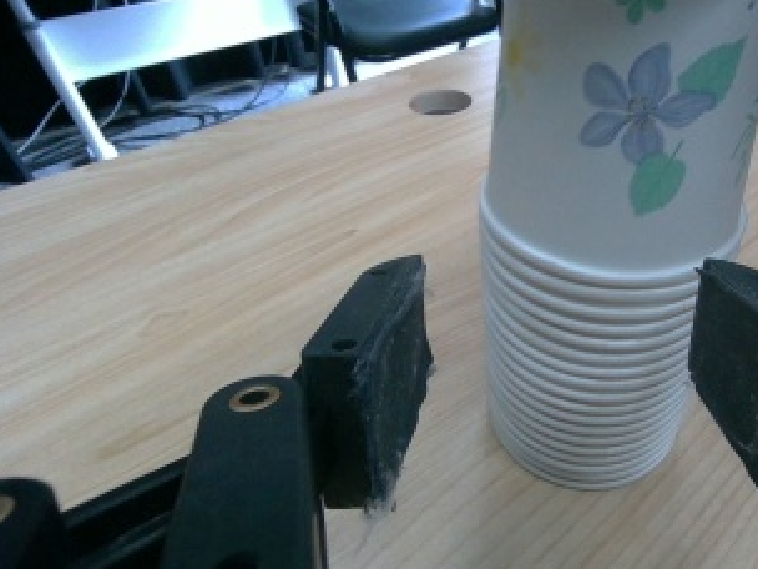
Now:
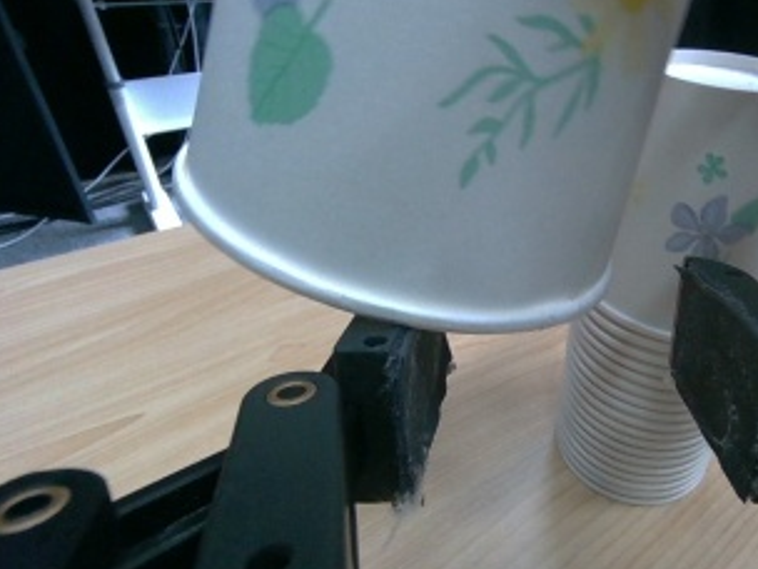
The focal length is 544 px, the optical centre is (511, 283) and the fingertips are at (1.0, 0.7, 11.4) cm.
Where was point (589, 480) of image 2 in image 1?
[528, 463]
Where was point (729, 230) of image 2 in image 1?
[676, 105]
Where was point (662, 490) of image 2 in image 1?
[618, 470]
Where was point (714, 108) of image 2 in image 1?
out of view
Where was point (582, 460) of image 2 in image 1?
[518, 442]
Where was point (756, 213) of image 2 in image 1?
[719, 72]
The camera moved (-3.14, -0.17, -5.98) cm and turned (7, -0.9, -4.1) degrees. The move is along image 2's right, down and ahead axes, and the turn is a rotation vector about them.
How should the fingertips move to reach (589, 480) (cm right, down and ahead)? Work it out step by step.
Match in image 1: (528, 463)
Lens distortion: small
With the camera's turn undone = (528, 463) rotated by (-7, 0.9, 4.1) degrees = (522, 541)
Shift in x = 522 - 589 = -67 px
Pixels from centre = 522 - 511 = 11 px
Depth = (focal length × move right - pixels from centre × move ahead) / shift = (544 × (-3.14) - 11 × (-5.98)) / (-67) = (-1708.16 - (-65.78)) / (-67) = -1642.38 / (-67) = 24.5 cm
Right of the camera = (x - centre x) × depth / focal length = (589 - 511) × 24.5 / 544 = 3.5 cm
Down from the camera = (y - centre y) × depth / focal length = (480 - 283) × 24.5 / 544 = 8.9 cm
From the fingertips = (right, down, depth) - fingertips = (3.5, 8.9, 24.5) - (1.0, 0.7, 11.4) = (2.5, 8.2, 13.1) cm
Between the fingers? no
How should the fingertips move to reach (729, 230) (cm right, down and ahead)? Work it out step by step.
Match in image 1: (676, 105)
Lens distortion: small
With the camera's turn undone = (676, 105) rotated by (-7, 0.9, 4.1) degrees = (690, 187)
Shift in y = 187 - 230 = -43 px
Pixels from centre = 187 - 283 = -96 px
Depth = (focal length × move down - pixels from centre × move ahead) / shift = (544 × (-0.17) - (-96) × (-5.98)) / (-43) = (-92.48 - 574.08) / (-43) = -666.56 / (-43) = 15.5 cm
Right of the camera = (x - centre x) × depth / focal length = (729 - 511) × 15.5 / 544 = 6.2 cm
Down from the camera = (y - centre y) × depth / focal length = (230 - 283) × 15.5 / 544 = -1.5 cm
From the fingertips = (right, down, depth) - fingertips = (6.2, -1.5, 15.5) - (1.0, 0.7, 11.4) = (5.2, -2.2, 4.1) cm
Between the fingers? no
